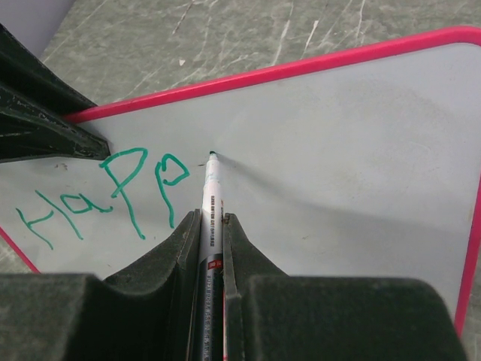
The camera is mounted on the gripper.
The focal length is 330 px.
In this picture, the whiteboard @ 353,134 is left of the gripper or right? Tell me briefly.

right

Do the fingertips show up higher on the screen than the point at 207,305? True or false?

True.

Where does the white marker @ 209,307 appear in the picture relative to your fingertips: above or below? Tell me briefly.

In the picture, the white marker @ 209,307 is below the fingertips.

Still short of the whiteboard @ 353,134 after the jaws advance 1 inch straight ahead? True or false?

true

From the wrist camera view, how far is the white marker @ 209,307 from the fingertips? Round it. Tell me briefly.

2 inches, roughly.

